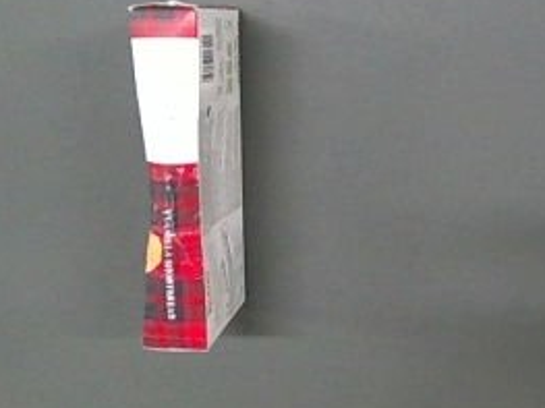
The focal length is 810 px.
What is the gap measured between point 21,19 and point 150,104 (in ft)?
0.49

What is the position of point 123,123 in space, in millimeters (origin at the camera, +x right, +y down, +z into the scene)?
(-98, -55, 574)

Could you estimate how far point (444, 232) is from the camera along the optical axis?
0.55 m

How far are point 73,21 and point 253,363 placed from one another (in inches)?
10.38

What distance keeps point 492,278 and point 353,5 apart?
20.9 centimetres

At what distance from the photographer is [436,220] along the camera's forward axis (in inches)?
21.47

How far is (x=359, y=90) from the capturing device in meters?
0.54

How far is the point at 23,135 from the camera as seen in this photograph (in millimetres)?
585

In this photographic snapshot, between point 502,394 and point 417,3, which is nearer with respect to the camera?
point 417,3

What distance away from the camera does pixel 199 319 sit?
49.0 centimetres

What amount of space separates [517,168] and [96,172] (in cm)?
28.7

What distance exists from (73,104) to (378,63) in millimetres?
207

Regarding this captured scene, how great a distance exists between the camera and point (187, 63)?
45.4 cm

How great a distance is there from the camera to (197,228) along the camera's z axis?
477mm

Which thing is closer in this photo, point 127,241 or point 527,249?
point 527,249

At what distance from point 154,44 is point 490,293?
0.28 meters

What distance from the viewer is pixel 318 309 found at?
0.57 meters

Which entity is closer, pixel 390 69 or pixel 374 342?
pixel 390 69

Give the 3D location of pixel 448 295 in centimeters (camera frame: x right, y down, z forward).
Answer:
(12.3, 6.4, 55.4)

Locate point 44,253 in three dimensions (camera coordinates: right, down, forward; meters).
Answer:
(-0.155, 0.034, 0.602)

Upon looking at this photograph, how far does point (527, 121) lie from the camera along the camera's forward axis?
1.700 ft
